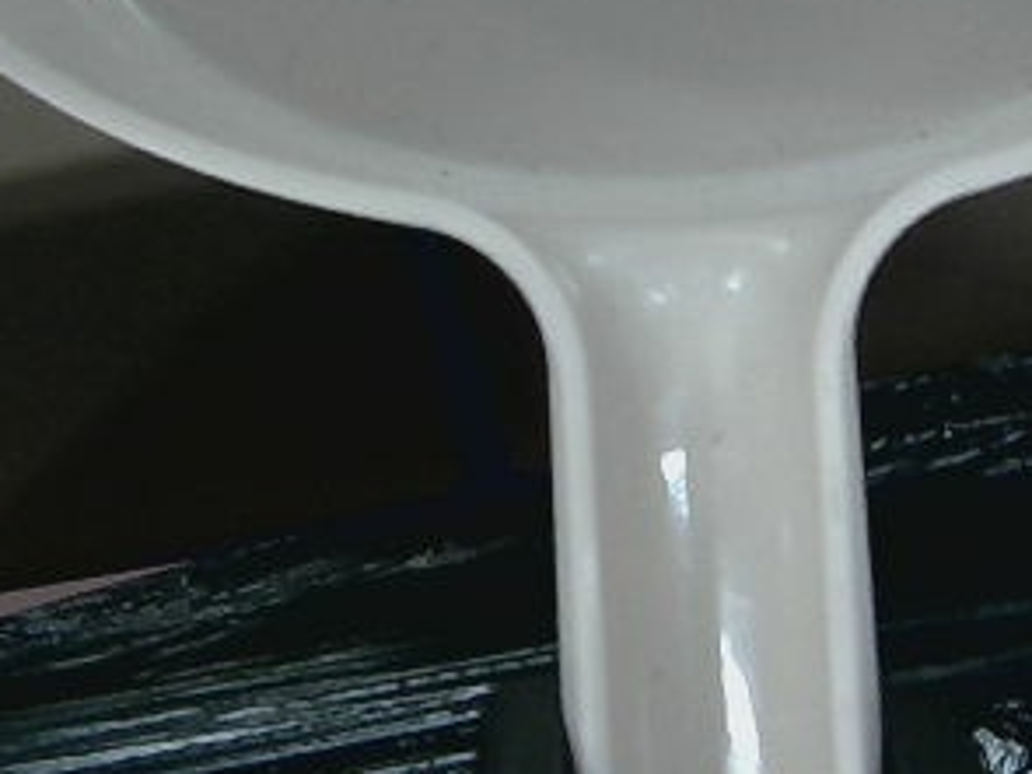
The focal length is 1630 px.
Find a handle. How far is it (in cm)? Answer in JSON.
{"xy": [715, 618], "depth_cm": 15.0}
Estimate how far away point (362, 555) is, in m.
0.282
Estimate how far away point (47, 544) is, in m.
0.324
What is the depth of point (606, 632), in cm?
14.9
